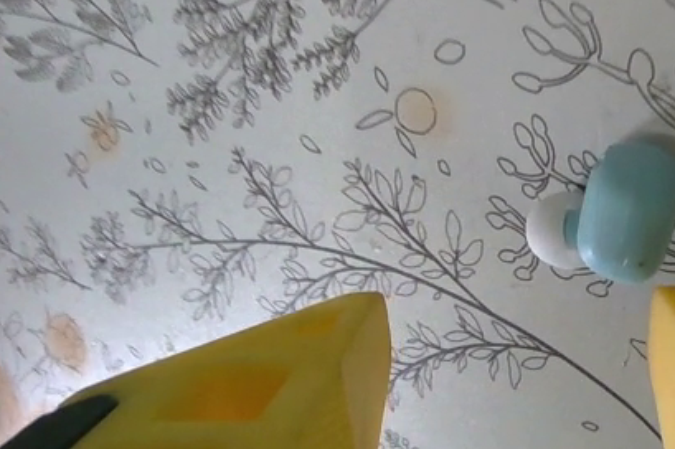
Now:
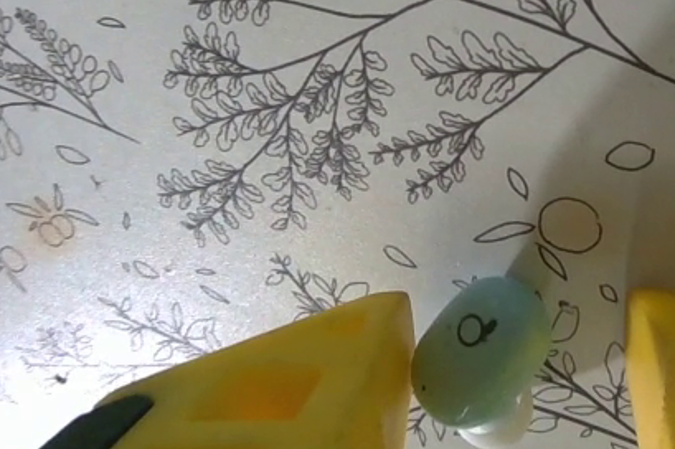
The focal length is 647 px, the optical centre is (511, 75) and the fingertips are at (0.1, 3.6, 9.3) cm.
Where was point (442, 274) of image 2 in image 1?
[336, 157]
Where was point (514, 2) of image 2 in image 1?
out of view
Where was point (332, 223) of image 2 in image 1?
[269, 120]
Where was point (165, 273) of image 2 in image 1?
[169, 167]
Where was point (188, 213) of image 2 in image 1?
[185, 118]
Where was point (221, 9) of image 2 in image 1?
out of view
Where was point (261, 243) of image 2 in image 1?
[226, 139]
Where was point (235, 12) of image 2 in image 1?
out of view
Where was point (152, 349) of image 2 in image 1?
[159, 231]
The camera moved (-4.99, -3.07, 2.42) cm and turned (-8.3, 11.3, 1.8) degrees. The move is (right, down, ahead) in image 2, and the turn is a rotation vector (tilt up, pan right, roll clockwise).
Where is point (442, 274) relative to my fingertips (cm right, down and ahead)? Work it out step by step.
In image 1: (336, 157)
Lens distortion: small
With the camera's turn undone = (336, 157) rotated by (8.3, -11.3, -1.8) degrees = (193, 73)
Disparity in x = 193 - 442 = -249 px
Pixels from centre = 193 - 511 = -318 px
Depth = (focal length * move right - pixels from centre * move ahead) / disparity = (647 * (-4.99) - (-318) * 2.42) / (-249) = (-3228.53 - (-769.56)) / (-249) = -2458.97 / (-249) = 9.9 cm
Right of the camera = (x - centre x) * depth / focal length = (442 - 511) * 9.9 / 647 = -1.1 cm
Down from the camera = (y - centre y) * depth / focal length = (274 - 75) * 9.9 / 647 = 3.0 cm
From the fingertips = (right, down, depth) - fingertips = (-1.1, 3.0, 9.9) - (0.1, 3.6, 9.3) = (-1.2, -0.6, 0.6) cm
Would the fingertips close on that exact spot? maybe
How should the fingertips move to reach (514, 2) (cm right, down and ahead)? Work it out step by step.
In image 1: out of view, so can't triangulate
Depth by eye: about 8.4 cm
Right of the camera = (x - centre x) * depth / focal length = (514 - 511) * 8.4 / 647 = 0.0 cm
Down from the camera = (y - centre y) * depth / focal length = (2 - 75) * 8.4 / 647 = -0.9 cm
From the fingertips = (right, down, depth) - fingertips = (0.0, -0.9, 8.4) - (0.1, 3.6, 9.3) = (-0.1, -4.5, -0.9) cm
Would the fingertips close on that exact spot? no
